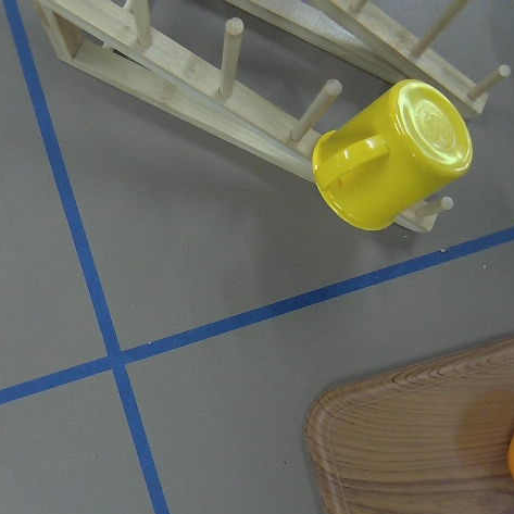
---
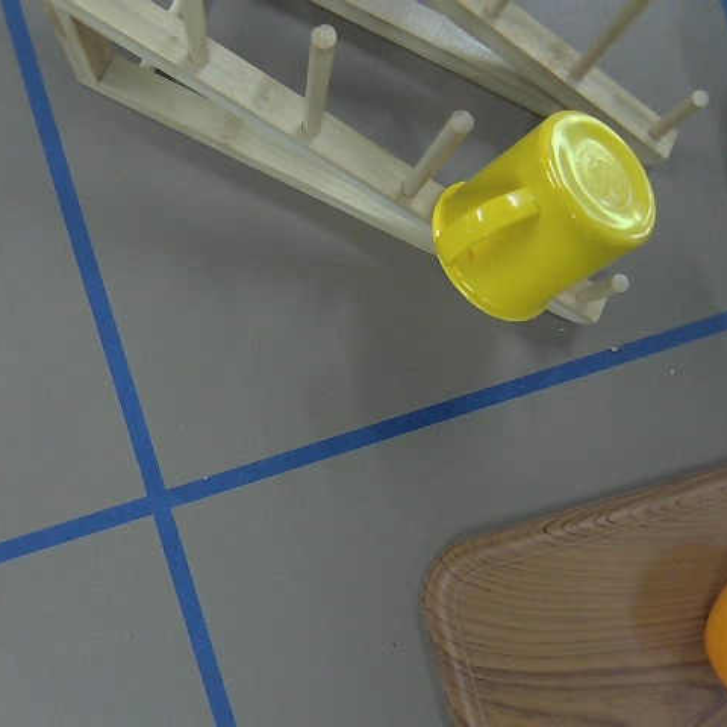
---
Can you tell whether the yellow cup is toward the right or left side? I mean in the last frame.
right
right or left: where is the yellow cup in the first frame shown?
right
